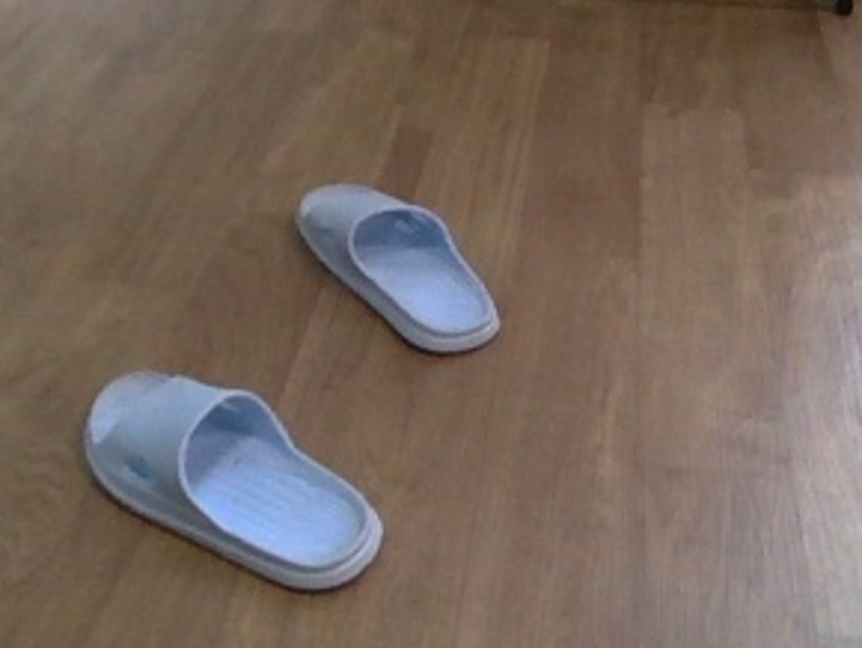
Input: is the pale blue slipper at pixel x=194, y=456 less than 60 mm across
Output: no
Input: If the camera stays put, does the pale blue slipper at pixel x=194, y=456 need to go right or left to end up horizontally centred?
Output: right
